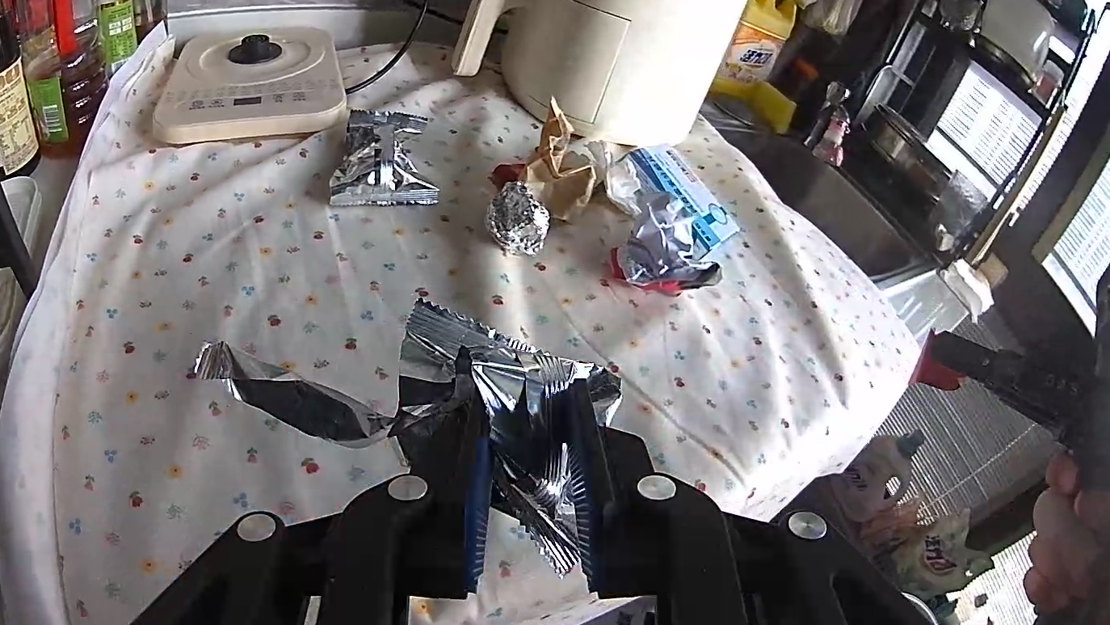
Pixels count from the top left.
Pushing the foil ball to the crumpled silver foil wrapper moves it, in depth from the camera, closer
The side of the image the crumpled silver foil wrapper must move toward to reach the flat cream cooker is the left.
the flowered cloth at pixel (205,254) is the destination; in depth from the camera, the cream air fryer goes closer
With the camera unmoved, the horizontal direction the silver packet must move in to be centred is right.
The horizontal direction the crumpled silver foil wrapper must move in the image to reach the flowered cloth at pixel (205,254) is left.
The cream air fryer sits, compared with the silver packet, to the right in the photo.
